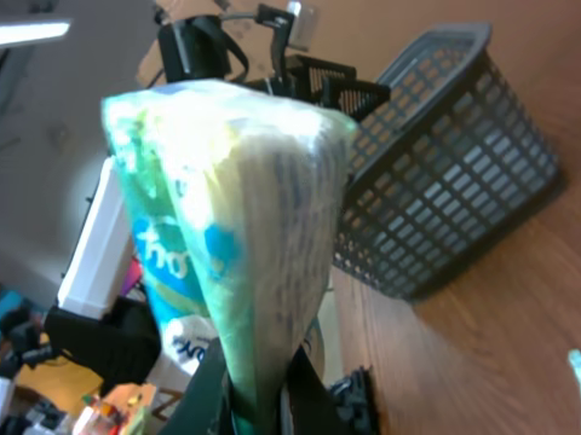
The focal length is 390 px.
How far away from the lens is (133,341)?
1.384ft

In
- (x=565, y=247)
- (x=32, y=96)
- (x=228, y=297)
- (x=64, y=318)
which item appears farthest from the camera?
(x=32, y=96)

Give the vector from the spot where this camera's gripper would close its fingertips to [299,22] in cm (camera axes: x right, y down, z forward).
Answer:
(1.4, -23.2, 30.0)

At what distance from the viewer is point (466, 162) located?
1.879 ft

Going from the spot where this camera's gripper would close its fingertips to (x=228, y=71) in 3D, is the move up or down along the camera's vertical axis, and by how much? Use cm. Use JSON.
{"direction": "up", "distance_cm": 19.2}

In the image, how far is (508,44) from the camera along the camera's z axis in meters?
0.883

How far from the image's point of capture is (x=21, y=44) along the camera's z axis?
3.281 m

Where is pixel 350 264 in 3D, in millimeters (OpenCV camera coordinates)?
(98, 77, 654)

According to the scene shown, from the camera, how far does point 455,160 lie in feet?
1.866

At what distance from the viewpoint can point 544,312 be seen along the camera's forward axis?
20.60 inches

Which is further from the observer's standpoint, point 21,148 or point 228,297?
point 21,148

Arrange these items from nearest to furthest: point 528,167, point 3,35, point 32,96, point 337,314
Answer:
point 528,167 < point 337,314 < point 3,35 < point 32,96

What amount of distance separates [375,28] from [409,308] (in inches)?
23.70

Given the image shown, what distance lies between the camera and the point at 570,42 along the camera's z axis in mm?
870

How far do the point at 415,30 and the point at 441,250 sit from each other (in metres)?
0.518

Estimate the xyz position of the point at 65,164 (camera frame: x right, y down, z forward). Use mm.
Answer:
(-2271, -532, 3829)

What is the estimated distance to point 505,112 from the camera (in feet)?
1.839

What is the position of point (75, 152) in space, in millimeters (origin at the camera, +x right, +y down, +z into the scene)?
(-2151, -648, 3795)

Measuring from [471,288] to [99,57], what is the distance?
153.76 inches

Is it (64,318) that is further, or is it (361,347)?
(361,347)

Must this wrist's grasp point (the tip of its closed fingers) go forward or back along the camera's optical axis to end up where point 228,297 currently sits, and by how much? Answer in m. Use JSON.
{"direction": "back", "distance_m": 0.024}

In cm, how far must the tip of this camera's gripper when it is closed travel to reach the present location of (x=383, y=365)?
64.4

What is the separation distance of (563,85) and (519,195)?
35.0cm

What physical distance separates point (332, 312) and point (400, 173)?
440mm

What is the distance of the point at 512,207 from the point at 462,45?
0.255 m

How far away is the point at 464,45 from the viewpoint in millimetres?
544
